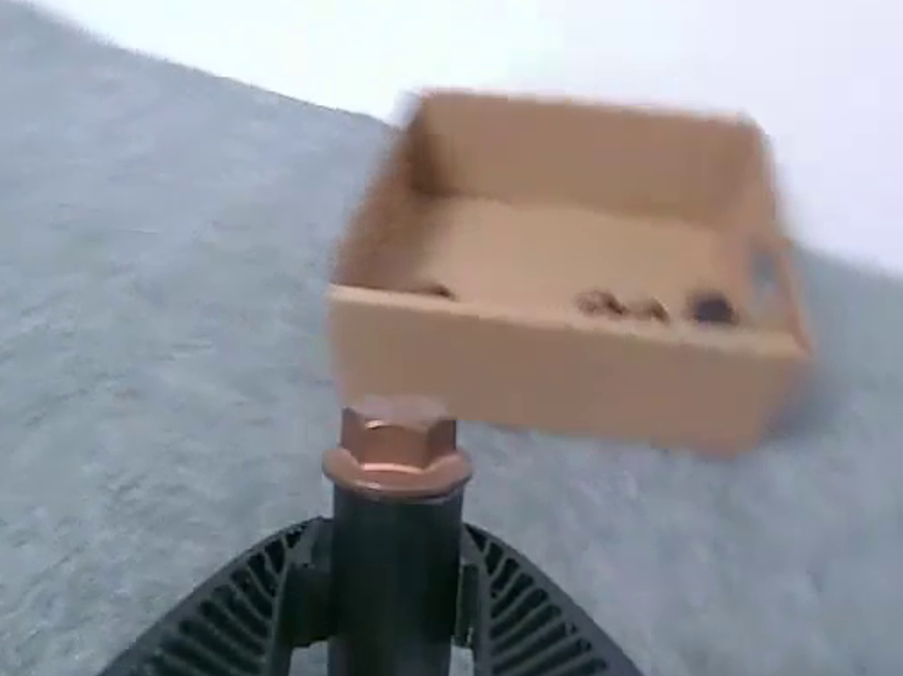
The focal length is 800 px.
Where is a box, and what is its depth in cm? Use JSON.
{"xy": [539, 247], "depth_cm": 45.4}
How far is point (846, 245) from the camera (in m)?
0.458
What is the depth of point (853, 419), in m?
0.373
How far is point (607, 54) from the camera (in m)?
0.456
